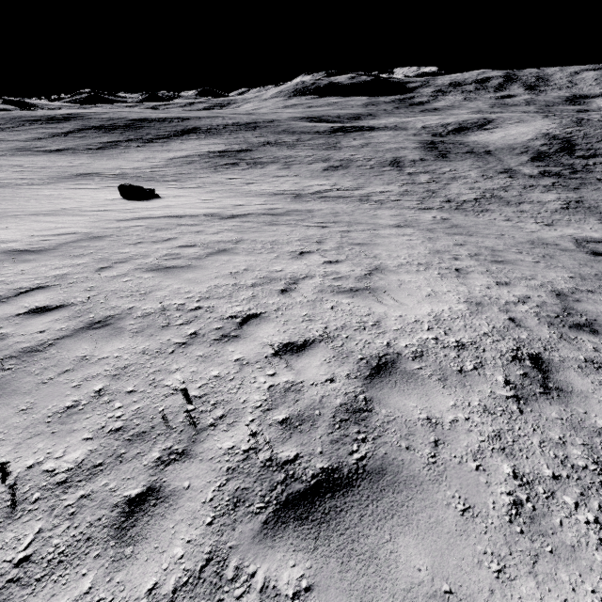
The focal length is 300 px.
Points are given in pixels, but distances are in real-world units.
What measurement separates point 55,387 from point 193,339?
1.55m

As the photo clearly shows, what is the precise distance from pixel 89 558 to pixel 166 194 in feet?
67.6

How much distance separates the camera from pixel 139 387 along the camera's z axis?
3348 millimetres

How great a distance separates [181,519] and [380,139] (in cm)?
5656

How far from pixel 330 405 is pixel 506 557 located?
1697 mm

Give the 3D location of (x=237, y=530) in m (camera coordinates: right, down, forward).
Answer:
(-0.45, 1.63, 2.13)

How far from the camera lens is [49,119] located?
63.1m

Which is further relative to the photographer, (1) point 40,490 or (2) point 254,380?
(2) point 254,380

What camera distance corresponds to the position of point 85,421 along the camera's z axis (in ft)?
9.55

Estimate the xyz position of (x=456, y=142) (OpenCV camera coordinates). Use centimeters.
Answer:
(2479, -2524, 4794)

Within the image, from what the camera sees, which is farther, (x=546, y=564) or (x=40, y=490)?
(x=40, y=490)

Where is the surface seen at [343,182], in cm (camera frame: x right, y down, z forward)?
(378, -1042, 2658)

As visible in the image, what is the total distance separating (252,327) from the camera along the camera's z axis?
4.52 metres

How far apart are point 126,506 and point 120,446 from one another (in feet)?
1.93

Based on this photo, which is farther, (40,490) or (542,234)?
(542,234)

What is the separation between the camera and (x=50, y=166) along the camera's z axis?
32.8 meters

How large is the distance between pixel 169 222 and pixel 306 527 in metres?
11.5

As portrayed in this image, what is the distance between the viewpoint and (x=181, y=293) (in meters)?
5.56

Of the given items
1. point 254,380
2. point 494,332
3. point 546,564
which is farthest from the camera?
point 494,332

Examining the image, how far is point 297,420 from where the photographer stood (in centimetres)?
300

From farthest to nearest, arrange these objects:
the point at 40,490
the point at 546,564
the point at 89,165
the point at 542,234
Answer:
1. the point at 89,165
2. the point at 542,234
3. the point at 40,490
4. the point at 546,564

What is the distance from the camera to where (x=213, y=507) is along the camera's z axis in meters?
2.26

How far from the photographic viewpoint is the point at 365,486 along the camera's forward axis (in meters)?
2.44
